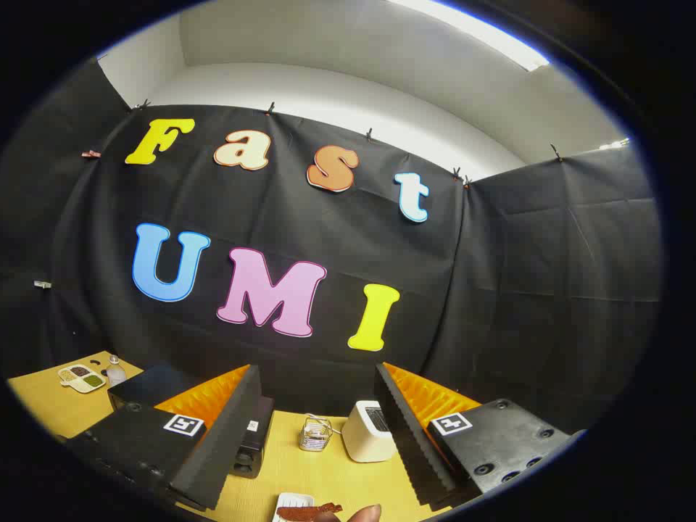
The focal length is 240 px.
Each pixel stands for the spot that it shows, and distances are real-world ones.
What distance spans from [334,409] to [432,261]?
0.83 m

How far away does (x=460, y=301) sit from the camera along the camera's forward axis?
3.151 ft

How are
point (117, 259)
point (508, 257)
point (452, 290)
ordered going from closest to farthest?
point (117, 259), point (508, 257), point (452, 290)

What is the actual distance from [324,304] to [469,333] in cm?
63.0

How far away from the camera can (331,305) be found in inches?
33.01

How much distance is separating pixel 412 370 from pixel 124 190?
154.7cm

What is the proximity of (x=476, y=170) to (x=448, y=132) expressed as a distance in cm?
30.9

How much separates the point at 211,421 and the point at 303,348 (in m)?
0.79

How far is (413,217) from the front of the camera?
3.212 ft

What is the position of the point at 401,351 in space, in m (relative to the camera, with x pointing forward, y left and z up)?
(0.913, -0.233, -0.427)

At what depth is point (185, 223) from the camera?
2.301ft

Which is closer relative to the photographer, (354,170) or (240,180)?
(240,180)

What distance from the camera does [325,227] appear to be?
85.6 cm

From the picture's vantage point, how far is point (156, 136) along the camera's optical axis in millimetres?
646

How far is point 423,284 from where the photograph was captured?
3.178ft

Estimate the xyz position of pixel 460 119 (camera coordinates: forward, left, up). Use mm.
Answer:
(1196, -801, 1093)

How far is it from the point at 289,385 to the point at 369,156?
1.12 metres

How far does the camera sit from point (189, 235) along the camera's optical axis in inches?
27.75

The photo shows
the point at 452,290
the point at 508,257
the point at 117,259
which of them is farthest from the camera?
the point at 452,290

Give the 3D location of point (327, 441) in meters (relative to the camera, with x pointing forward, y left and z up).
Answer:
(0.443, 0.032, -0.540)

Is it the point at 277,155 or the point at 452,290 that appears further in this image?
the point at 452,290

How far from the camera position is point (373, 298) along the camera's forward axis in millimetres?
892

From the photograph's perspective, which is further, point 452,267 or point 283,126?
point 452,267
